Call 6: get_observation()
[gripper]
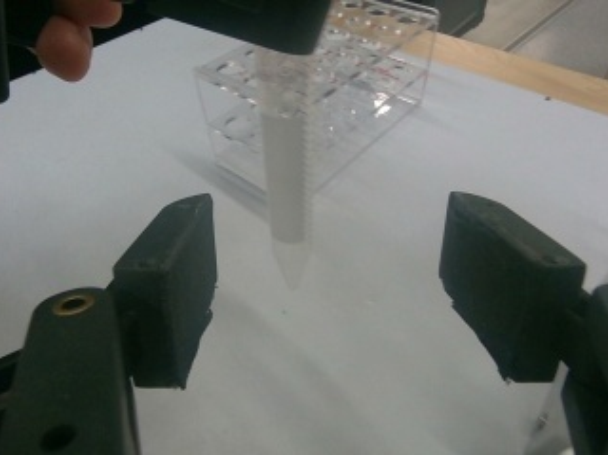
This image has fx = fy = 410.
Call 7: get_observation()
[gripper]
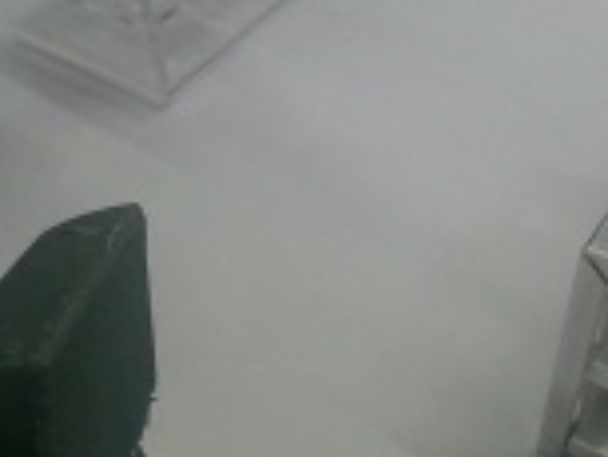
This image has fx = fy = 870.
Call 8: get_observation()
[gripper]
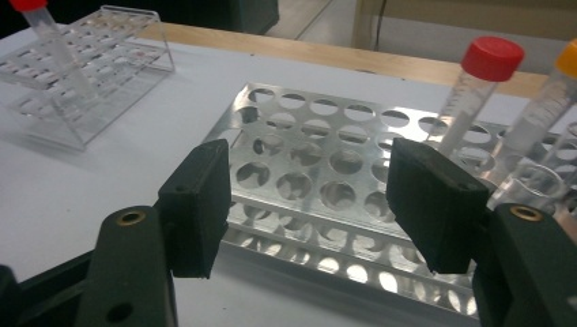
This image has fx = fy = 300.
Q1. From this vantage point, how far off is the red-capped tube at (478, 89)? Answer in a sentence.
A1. That's 13 centimeters.

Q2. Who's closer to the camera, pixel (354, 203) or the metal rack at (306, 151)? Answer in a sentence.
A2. Pixel (354, 203) is closer.

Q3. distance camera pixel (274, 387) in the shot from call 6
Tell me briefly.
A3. About 19 centimeters.

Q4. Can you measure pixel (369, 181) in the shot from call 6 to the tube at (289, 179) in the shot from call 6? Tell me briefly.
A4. Roughly 15 centimeters.

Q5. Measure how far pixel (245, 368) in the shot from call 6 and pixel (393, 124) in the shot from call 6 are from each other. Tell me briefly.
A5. ~21 centimeters

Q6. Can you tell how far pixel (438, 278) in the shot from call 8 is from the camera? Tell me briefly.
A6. 15 centimeters or so.

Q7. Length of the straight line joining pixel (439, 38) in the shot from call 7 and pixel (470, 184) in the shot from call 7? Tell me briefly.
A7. Around 7 centimeters.

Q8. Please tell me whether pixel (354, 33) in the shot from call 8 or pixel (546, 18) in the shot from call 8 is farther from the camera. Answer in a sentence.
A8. I think pixel (354, 33) in the shot from call 8.

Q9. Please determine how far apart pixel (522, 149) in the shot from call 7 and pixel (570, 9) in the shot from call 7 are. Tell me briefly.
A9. 8 centimeters or so.

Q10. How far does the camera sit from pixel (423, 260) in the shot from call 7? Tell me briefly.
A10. Roughly 24 centimeters from the viewpoint.

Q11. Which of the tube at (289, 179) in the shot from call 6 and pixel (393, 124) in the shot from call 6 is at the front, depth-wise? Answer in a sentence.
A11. The tube at (289, 179) in the shot from call 6 is in front.

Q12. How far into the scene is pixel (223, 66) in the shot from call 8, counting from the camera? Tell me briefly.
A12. Somewhere near 39 centimeters.

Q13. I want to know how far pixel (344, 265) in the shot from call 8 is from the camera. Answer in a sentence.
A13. I'd estimate 19 centimeters.

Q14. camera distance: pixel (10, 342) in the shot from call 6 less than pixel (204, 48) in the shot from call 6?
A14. yes

